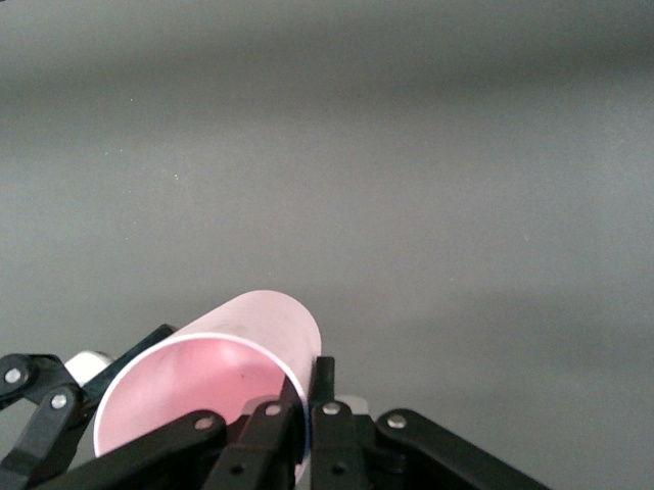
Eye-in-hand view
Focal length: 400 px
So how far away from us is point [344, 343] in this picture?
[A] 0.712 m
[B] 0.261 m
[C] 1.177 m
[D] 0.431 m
D
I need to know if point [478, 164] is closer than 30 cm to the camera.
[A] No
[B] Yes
A
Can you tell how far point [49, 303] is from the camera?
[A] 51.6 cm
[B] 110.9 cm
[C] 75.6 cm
A
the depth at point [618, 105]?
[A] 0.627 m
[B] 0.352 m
B
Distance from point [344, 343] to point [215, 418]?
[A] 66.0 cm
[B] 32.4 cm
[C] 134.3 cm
B
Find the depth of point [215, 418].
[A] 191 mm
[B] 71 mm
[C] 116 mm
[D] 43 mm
C
